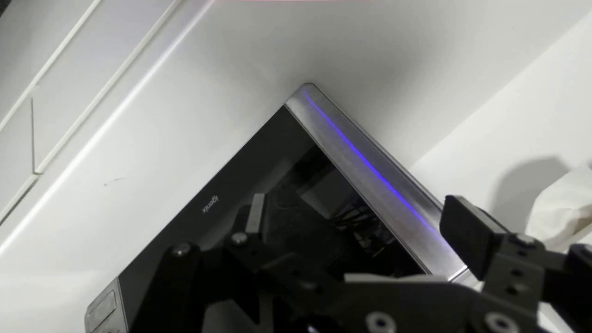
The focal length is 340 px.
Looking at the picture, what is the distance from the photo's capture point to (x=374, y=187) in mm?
282

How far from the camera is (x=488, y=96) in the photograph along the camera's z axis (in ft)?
2.022

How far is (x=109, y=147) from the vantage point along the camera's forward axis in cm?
30.8

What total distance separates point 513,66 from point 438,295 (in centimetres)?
62.5

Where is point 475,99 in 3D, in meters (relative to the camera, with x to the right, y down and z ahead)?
(0.311, -0.121, 0.595)

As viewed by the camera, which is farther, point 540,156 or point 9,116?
point 540,156

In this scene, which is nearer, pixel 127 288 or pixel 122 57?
pixel 122 57

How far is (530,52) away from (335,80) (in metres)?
0.406

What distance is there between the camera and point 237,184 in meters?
0.381

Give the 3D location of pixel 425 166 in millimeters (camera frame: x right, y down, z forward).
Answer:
(259, -4, 690)

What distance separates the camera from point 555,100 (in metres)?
0.614

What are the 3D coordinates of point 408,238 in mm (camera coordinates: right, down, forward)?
(84, 53, 257)

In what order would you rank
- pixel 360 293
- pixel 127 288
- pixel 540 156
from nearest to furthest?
pixel 360 293, pixel 127 288, pixel 540 156

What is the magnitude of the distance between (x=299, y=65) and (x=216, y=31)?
0.099 m

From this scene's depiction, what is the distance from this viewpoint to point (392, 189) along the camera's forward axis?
0.896 ft

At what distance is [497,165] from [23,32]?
0.807 m

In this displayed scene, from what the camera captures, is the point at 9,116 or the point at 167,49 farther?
the point at 9,116

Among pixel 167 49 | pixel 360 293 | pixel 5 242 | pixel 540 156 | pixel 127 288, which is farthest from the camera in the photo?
pixel 540 156

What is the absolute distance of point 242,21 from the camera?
0.950 ft

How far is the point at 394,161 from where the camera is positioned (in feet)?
0.930

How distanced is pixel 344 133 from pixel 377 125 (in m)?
0.202

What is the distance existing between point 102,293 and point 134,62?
0.300 m

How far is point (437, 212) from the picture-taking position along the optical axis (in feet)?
0.819
